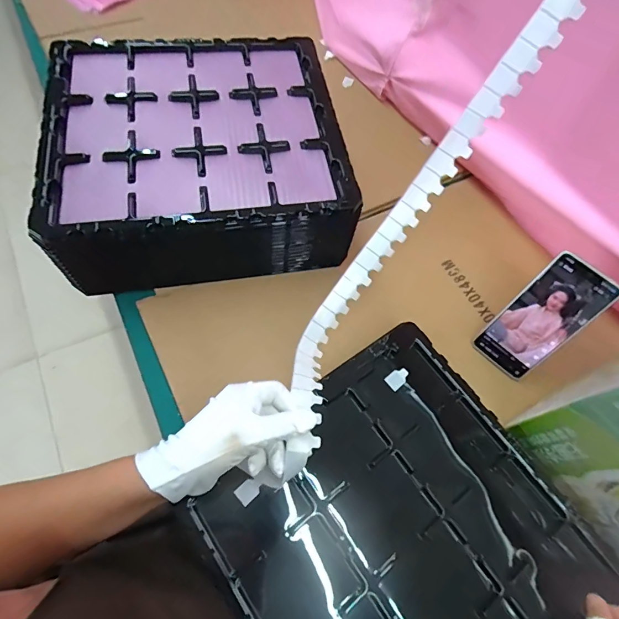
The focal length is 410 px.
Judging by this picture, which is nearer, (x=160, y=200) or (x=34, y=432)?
(x=160, y=200)

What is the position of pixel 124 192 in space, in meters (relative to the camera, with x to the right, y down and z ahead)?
(-0.221, -0.139, 0.482)

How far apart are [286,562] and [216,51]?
2.268ft

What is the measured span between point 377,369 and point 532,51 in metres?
0.341

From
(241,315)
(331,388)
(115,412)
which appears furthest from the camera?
(115,412)

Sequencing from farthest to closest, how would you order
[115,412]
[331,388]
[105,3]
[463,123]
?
[115,412]
[105,3]
[331,388]
[463,123]

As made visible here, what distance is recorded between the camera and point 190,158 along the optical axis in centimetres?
51.7

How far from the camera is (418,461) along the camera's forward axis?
45.1 centimetres

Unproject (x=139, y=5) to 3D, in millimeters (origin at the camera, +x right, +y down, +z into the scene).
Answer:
(-335, -599, 798)

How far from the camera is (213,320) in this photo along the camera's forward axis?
57.4 centimetres

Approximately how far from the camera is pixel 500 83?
1.132 feet

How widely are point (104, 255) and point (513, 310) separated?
1.689 ft

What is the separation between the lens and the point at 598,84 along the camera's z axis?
47.3 cm

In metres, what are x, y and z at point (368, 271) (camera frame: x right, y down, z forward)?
(0.066, -0.043, 0.456)

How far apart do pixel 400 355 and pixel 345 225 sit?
179 millimetres

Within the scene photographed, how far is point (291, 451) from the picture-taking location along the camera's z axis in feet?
1.192

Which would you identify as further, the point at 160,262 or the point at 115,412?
the point at 115,412

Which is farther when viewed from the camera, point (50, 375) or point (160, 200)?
point (50, 375)

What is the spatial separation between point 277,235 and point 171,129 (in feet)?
0.684

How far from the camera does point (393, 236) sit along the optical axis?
0.438 m

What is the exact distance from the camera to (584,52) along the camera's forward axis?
457 mm

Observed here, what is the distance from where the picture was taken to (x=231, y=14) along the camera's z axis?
2.845 ft

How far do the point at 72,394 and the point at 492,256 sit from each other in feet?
4.505
